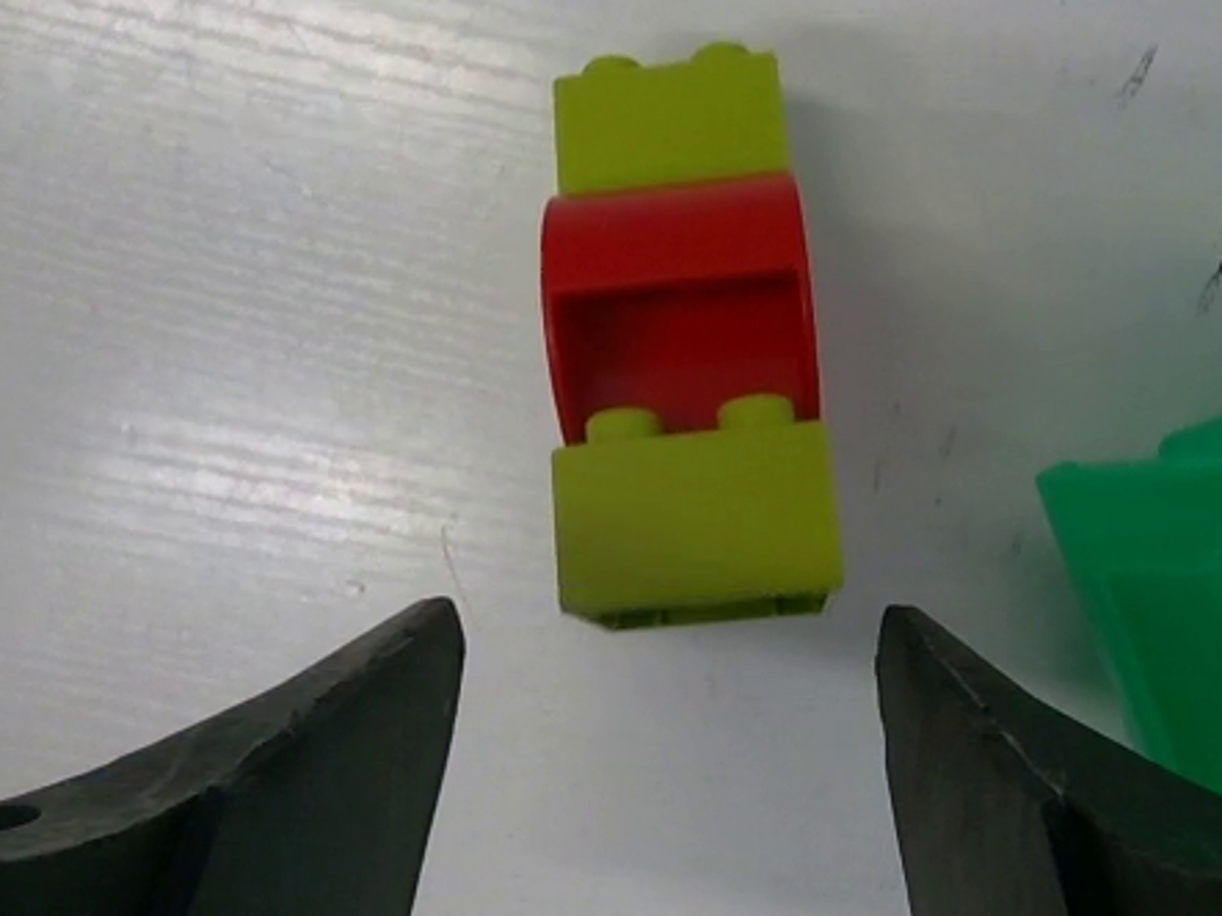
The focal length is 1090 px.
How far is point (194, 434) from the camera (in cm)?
19.2
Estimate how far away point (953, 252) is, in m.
0.179
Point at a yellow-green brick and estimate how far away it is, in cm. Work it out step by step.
Pixel: (702, 120)
Edges: (555, 129), (783, 104)
Apparent size = √((783 - 555)² + (129 - 104)²) = 229 px
Real size ≈ 3.1 cm
Distance from the camera = focal length × real size / apparent size = 1090 × 3.1 / 229 = 14.8 cm
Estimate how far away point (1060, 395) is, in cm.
18.5
